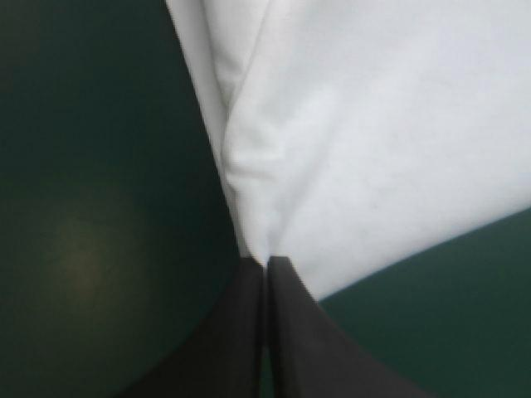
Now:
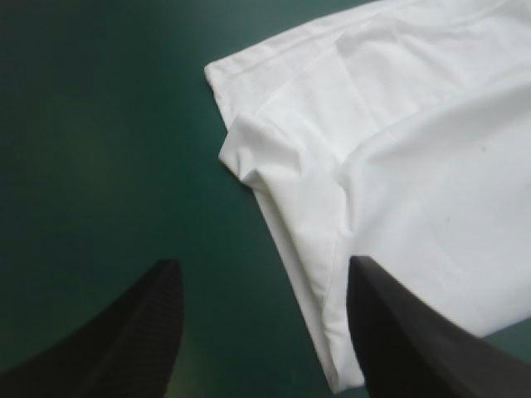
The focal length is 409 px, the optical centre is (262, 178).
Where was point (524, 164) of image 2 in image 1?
out of view
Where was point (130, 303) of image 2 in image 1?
on the gripper
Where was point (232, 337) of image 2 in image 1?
out of view
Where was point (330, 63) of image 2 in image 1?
out of view
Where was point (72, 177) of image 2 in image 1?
out of view
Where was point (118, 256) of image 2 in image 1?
out of view
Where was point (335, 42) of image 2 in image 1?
out of view
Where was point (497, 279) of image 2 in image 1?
out of view
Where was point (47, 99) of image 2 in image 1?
out of view
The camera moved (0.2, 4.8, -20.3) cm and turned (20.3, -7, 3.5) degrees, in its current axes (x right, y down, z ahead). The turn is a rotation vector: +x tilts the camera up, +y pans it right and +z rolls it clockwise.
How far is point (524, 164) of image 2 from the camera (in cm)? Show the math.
Same point in image 1: out of view, so can't triangulate
Depth ≈ 36.6 cm
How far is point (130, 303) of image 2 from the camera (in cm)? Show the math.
Same point in image 1: it moves with the camera, so can't triangulate
Depth ≈ 9.0 cm
